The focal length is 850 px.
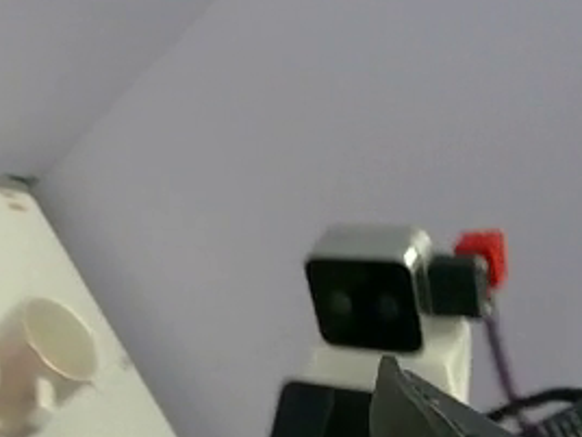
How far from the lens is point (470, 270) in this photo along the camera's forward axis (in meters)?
0.30

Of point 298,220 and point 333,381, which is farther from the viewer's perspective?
point 298,220

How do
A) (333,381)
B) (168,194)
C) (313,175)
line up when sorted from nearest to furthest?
1. (333,381)
2. (313,175)
3. (168,194)

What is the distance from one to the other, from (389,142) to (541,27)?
0.17 m

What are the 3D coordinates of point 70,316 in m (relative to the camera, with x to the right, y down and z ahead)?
(-0.181, 0.080, 0.677)

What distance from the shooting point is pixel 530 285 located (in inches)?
32.77

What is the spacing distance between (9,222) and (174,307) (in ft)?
0.69

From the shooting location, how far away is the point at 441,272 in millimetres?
297

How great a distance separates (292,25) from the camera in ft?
3.12

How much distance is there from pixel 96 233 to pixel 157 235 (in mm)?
88

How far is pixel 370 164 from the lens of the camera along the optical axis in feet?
2.96

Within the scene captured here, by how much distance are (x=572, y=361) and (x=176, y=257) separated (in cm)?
43.4

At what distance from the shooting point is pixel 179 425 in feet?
3.13

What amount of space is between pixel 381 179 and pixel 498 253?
22.89 inches

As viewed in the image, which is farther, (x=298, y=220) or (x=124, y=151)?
(x=124, y=151)

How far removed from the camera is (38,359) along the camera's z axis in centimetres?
60.5

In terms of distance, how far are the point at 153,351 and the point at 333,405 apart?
723 millimetres

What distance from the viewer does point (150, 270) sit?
99.2 cm

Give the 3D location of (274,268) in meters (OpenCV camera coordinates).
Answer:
(-0.020, 0.055, 0.932)

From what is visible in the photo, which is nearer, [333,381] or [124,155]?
[333,381]

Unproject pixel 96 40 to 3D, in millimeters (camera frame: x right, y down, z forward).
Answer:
(-208, -189, 900)

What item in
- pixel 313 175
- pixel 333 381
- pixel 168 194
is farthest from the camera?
pixel 168 194

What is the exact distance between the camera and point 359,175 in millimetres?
906
